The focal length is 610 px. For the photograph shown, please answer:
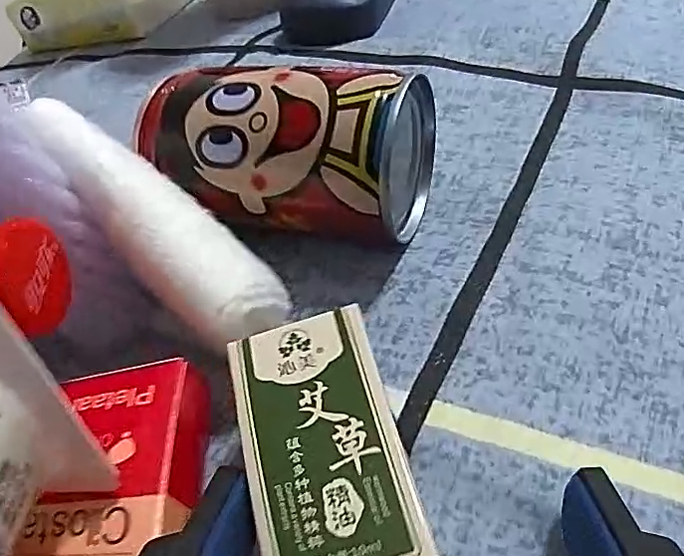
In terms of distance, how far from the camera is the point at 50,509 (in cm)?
12.3

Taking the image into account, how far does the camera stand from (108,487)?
0.12 m

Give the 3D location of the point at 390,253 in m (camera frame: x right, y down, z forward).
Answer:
(0.014, -0.007, 0.180)

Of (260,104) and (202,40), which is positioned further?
(202,40)

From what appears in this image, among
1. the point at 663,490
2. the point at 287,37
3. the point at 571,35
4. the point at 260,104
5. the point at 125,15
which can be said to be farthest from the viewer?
the point at 125,15

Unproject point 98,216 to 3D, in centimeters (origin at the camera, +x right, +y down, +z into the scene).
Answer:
(-6.4, -1.7, 15.1)

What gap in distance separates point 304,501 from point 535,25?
245 millimetres

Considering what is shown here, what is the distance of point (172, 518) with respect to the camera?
12.1cm

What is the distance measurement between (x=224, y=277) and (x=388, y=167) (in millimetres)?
51

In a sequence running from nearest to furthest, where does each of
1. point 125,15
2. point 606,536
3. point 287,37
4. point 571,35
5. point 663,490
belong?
1. point 606,536
2. point 663,490
3. point 571,35
4. point 287,37
5. point 125,15

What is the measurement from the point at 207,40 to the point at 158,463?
10.31 inches

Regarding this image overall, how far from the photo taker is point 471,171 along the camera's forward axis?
0.20m

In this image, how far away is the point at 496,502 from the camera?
0.402 feet

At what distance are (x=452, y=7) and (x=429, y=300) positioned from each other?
19.3 centimetres

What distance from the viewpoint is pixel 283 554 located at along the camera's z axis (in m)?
0.10

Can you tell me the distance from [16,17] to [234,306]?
37.7 centimetres

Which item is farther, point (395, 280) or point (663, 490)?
point (395, 280)

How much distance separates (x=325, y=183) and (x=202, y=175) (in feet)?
0.12

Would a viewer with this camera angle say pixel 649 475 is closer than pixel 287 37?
Yes

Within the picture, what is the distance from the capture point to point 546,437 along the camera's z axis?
0.13m

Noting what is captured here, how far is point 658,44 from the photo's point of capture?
236 millimetres

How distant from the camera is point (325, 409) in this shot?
11.1 centimetres

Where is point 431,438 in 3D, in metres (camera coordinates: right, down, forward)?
(0.020, 0.037, 0.137)
